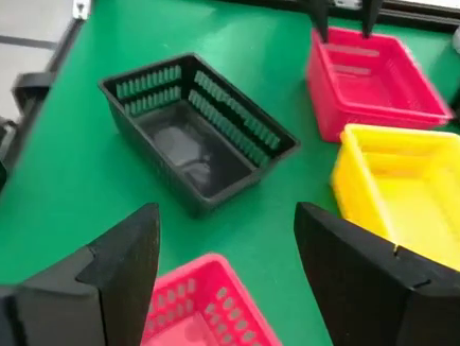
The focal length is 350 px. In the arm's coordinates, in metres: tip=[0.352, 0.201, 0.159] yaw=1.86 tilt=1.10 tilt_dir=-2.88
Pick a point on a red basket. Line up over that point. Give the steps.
Red basket: at (370, 87)
Where the gripper would land: (199, 344)
Gap right in the image ≈ 0.216 m
Gap up in the image ≈ 0.294 m
Image right, in the arm's axes = (cos(yaw), sin(yaw)) = (cos(1.86), sin(1.86)) = (-0.285, 0.958)
Image up, in the arm's axes = (-sin(yaw), cos(yaw)) = (-0.958, -0.285)
Move = gap right × image right + gap up × image up = 0.216 × (-0.285, 0.958) + 0.294 × (-0.958, -0.285) = (-0.343, 0.123) m
Goal = tip + move = (0.352, 0.201) + (-0.343, 0.123) = (0.009, 0.324) m
Distance to move = √((-0.343)² + 0.123²) = 0.364 m
Lined up to begin with (within 0.02 m)? 0.364 ≥ 0.02, so no
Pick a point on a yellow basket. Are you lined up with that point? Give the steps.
Yellow basket: at (418, 190)
Where the gripper would land: (199, 344)
Gap right in the image ≈ 0.209 m
Gap up in the image ≈ 0.136 m
Image right, in the arm's axes = (cos(yaw), sin(yaw)) = (cos(1.86), sin(1.86)) = (-0.285, 0.958)
Image up, in the arm's axes = (-sin(yaw), cos(yaw)) = (-0.958, -0.285)
Move = gap right × image right + gap up × image up = 0.209 × (-0.285, 0.958) + 0.136 × (-0.958, -0.285) = (-0.190, 0.161) m
Goal = tip + move = (0.352, 0.201) + (-0.190, 0.161) = (0.162, 0.362) m
Distance to move = √((-0.190)² + 0.161²) = 0.249 m
Lined up (within 0.02 m)? 0.249 ≥ 0.02, so no
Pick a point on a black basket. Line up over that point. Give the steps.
Black basket: at (189, 121)
Where the gripper would land: (199, 344)
Gap right in the image ≈ -0.010 m
Gap up in the image ≈ 0.208 m
Image right, in the arm's axes = (cos(yaw), sin(yaw)) = (cos(1.86), sin(1.86)) = (-0.285, 0.958)
Image up, in the arm's axes = (-sin(yaw), cos(yaw)) = (-0.958, -0.285)
Move = gap right × image right + gap up × image up = -0.010 × (-0.285, 0.958) + 0.208 × (-0.958, -0.285) = (-0.196, -0.069) m
Goal = tip + move = (0.352, 0.201) + (-0.196, -0.069) = (0.156, 0.132) m
Distance to move = √((-0.196)² + (-0.069)²) = 0.208 m
Lined up to begin with (within 0.02 m)? 0.208 ≥ 0.02, so no
